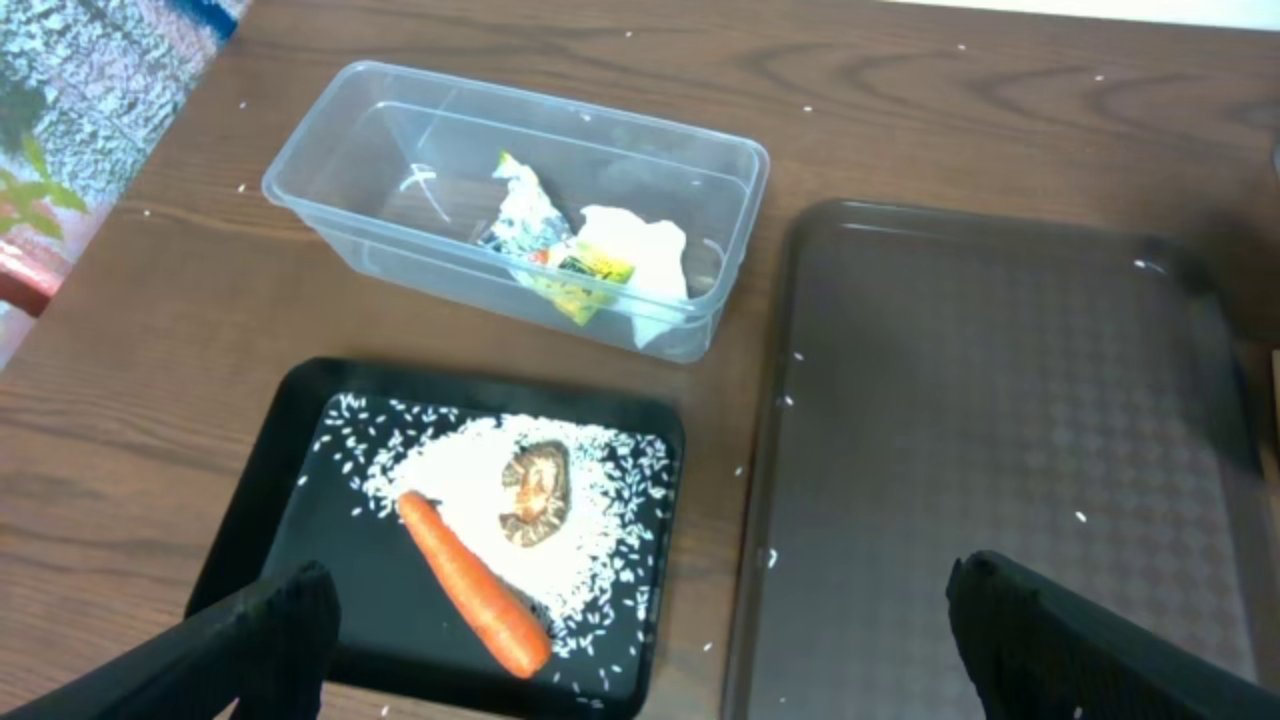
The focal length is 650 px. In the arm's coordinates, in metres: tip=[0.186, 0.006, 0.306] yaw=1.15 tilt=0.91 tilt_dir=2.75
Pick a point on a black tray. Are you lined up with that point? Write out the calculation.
Black tray: at (271, 551)
Where the gripper would land if lowered vertically: (662, 651)
Error right in the image: about -0.251 m
Error up in the image: about 0.057 m
Image right, in the arm's axes = (cos(yaw), sin(yaw)) = (cos(1.15), sin(1.15)) = (0.408, 0.913)
Image up, in the arm's axes = (-sin(yaw), cos(yaw)) = (-0.913, 0.408)
Move = error right * image right + error up * image up = -0.251 * (0.408, 0.913) + 0.057 * (-0.913, 0.408) = (-0.154, -0.206) m
New position = tip + move = (0.186, 0.006) + (-0.154, -0.206) = (0.032, -0.200) m
Length of the move = sqrt((-0.154)^2 + (-0.206)^2) = 0.257 m
Lined up (within 0.02 m)? 0.257 >= 0.02, so no
